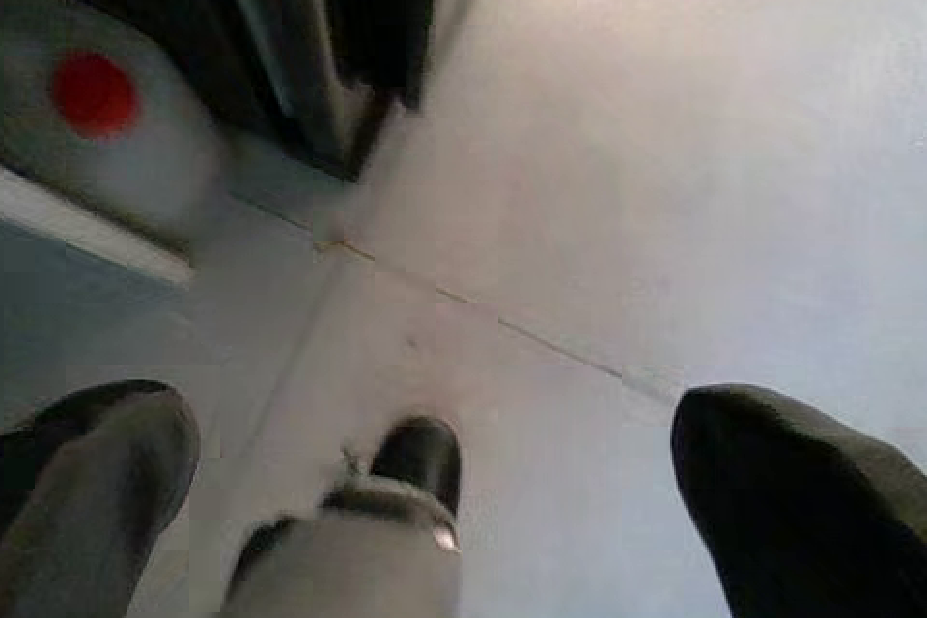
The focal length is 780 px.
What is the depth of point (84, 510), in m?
0.072
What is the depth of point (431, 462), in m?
0.577
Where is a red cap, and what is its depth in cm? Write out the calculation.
Location: (97, 91)
Edge pixels: (66, 122), (119, 68)
Apparent size = sqrt((119 - 66)^2 + (122 - 68)^2) = 76 px
True size ≈ 4.2 cm
Distance = focal length * true size / apparent size = 780 * 4.2 / 76 = 43.1 cm
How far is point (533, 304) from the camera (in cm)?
63.1
